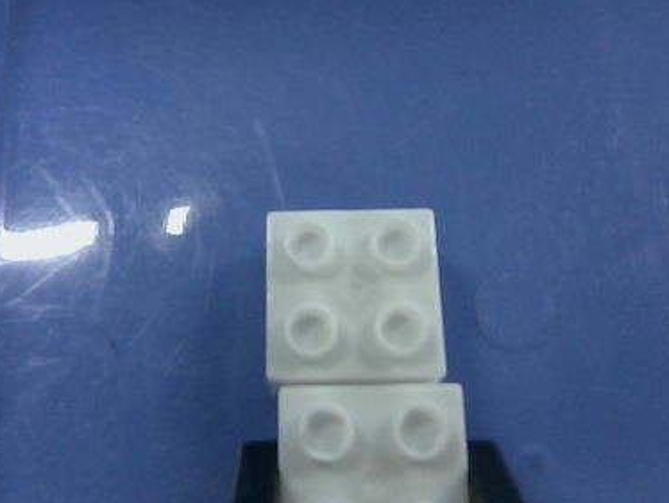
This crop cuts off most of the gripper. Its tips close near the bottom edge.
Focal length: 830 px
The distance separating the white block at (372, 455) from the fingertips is 1.1 inches.
